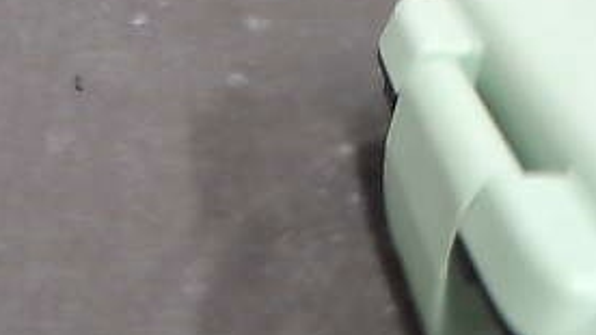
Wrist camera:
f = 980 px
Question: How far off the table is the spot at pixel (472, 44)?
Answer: 0.078 m

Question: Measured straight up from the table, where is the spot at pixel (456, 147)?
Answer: 0.070 m

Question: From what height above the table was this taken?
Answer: 0.208 m

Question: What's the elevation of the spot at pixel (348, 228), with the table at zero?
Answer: 0.000 m

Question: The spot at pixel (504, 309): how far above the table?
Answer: 0.063 m

